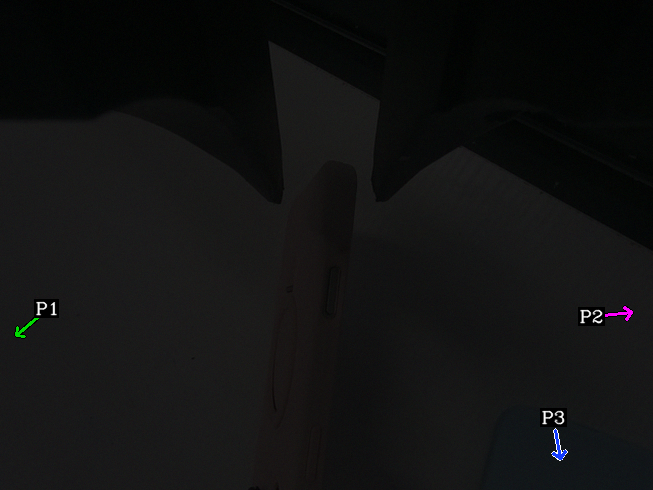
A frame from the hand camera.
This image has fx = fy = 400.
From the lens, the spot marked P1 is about 13 in away.
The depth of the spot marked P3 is 7 in.
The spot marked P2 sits 8 in from the camera.
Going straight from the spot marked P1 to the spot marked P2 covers 17 in.
